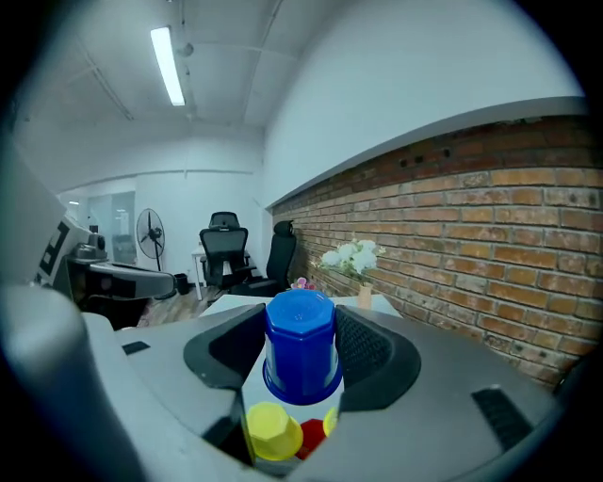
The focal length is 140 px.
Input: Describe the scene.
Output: A gripper with black fingers holds a blue cup-like object above a table, with yellow and red objects below it. Behind are flowers, black office chairs and a standing fan in a white-walled room. A brick wall runs along the right side.
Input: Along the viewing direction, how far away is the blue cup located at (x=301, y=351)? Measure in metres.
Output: 0.07
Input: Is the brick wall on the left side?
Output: No, it's on the right.
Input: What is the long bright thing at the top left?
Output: It is a ceiling light.
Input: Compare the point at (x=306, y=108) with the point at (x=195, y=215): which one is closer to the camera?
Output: point at (x=306, y=108)
